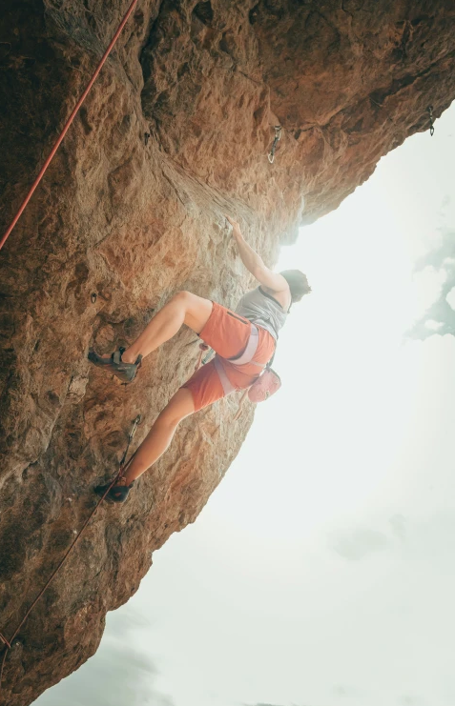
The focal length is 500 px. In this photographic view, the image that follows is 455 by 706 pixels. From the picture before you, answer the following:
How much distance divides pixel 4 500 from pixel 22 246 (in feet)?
5.04

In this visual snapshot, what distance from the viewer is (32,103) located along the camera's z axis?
8.53ft

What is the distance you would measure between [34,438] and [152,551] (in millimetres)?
2750

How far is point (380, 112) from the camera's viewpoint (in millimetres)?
5258

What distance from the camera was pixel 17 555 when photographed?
3.25 metres

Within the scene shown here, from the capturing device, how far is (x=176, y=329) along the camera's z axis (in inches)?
124

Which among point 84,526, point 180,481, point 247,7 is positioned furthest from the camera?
point 180,481

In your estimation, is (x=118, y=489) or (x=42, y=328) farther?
(x=118, y=489)

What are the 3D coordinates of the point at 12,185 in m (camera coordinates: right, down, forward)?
(-1.11, -0.87, 2.62)

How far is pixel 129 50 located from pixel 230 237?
1.55 meters

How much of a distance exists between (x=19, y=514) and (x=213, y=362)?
1.72 m

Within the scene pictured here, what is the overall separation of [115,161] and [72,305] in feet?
2.98

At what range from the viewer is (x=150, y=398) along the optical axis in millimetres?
4156

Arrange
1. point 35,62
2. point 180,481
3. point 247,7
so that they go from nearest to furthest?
point 35,62 → point 247,7 → point 180,481

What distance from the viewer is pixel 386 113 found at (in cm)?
525

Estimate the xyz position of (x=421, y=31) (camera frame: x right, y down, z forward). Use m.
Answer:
(1.78, -2.95, 4.61)

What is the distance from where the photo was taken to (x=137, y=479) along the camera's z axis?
453cm

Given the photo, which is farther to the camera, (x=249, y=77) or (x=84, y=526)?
(x=249, y=77)

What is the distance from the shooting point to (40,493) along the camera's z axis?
3344mm

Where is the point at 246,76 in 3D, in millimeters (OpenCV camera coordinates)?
(172, -2476, 4515)

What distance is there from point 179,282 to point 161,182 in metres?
0.77

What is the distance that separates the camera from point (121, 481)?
379 centimetres
